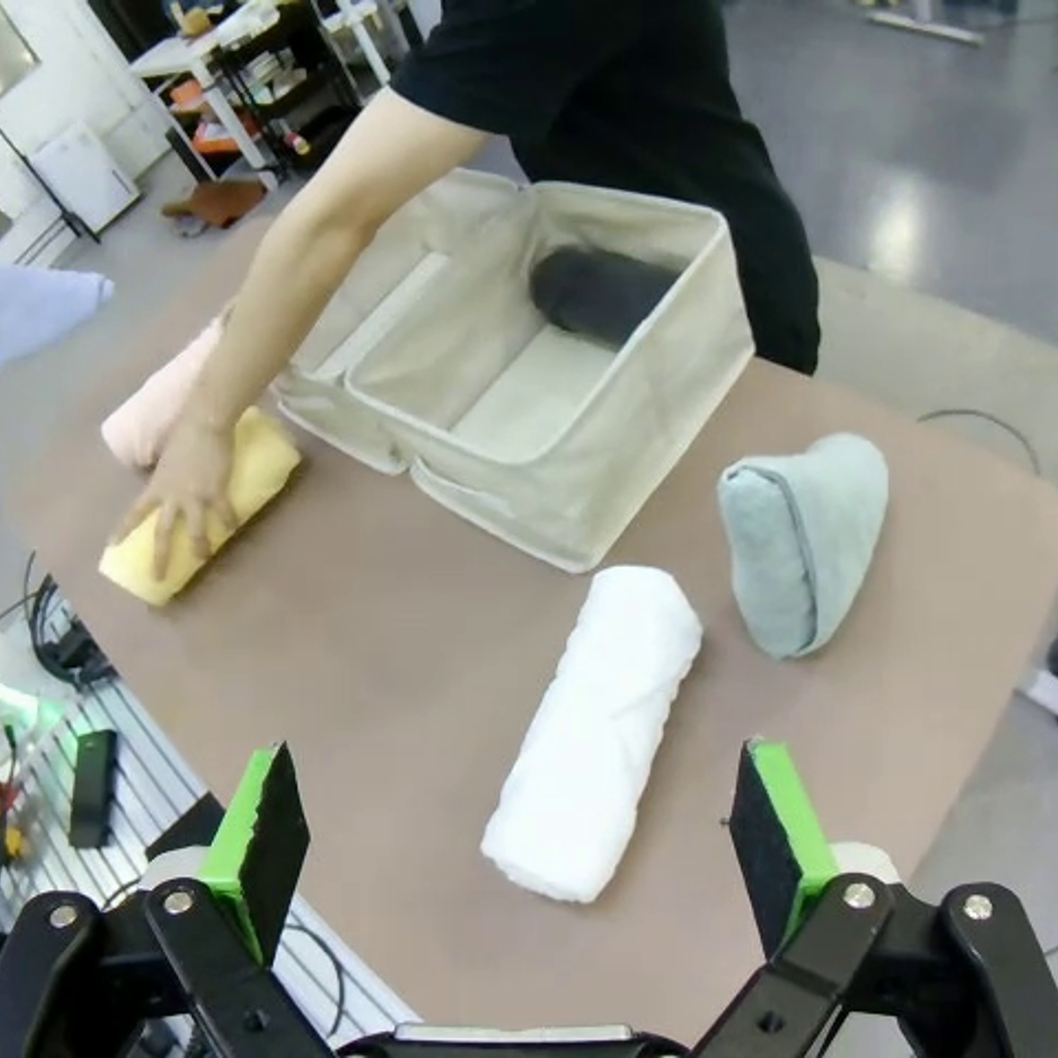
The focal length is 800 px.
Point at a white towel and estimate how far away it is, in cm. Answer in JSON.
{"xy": [12, 309], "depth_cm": 77.1}
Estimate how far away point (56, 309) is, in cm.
79.4
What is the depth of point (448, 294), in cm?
67.8
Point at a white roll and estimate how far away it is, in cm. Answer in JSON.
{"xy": [560, 825], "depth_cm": 46.3}
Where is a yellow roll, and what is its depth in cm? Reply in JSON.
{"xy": [267, 452], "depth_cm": 75.7}
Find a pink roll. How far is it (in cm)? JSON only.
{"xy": [135, 430], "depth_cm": 85.5}
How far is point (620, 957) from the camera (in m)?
0.475
